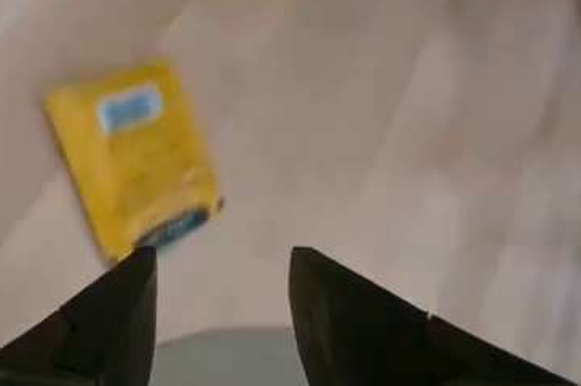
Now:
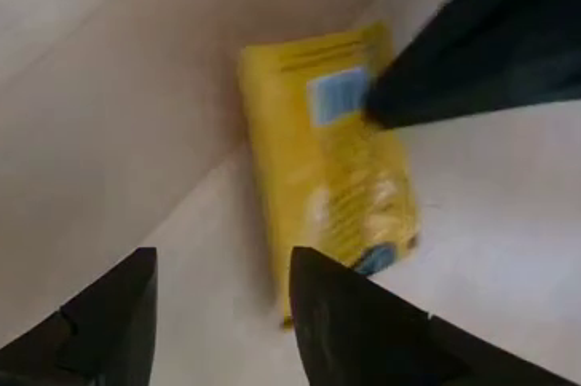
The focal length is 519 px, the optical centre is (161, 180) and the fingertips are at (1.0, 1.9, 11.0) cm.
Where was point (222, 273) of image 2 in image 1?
[75, 245]
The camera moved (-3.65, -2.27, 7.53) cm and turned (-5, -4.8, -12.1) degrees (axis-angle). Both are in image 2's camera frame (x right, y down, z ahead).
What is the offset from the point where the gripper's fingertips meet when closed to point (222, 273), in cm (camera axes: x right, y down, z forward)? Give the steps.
Same point in image 1: (75, 245)
Lens distortion: small
Without the rotation = (75, 245) rotated by (5, 4.8, 12.1) degrees = (112, 185)
Shift in x = 112 - 222 = -110 px
Pixels from centre = 112 - 161 = -49 px
Depth = (focal length * move right - pixels from centre * move ahead) / shift = (519 * (-3.65) - (-49) * 7.53) / (-110) = (-1894.35 - (-368.97)) / (-110) = -1525.38 / (-110) = 13.9 cm
Right of the camera = (x - centre x) * depth / focal length = (222 - 161) * 13.9 / 519 = 1.6 cm
Down from the camera = (y - centre y) * depth / focal length = (273 - 180) * 13.9 / 519 = 2.5 cm
From the fingertips = (right, down, depth) - fingertips = (1.6, 2.5, 13.9) - (1.0, 1.9, 11.0) = (0.6, 0.6, 2.9) cm
Between the fingers? no
